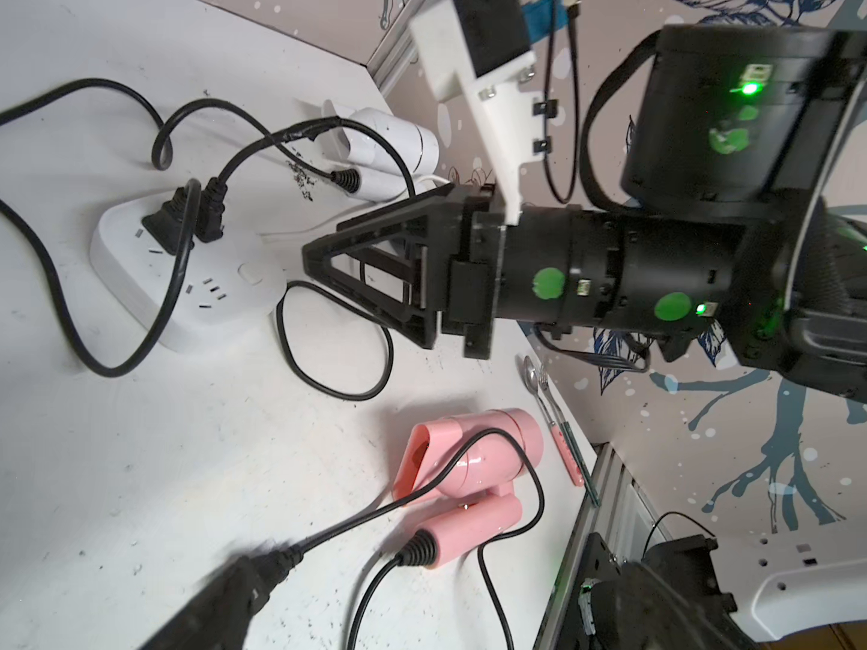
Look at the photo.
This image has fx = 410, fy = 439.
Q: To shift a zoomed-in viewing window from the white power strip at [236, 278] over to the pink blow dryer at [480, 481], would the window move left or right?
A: Right
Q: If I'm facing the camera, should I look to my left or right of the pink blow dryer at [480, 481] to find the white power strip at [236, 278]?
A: Right
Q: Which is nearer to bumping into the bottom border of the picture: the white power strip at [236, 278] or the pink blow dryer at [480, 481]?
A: The pink blow dryer
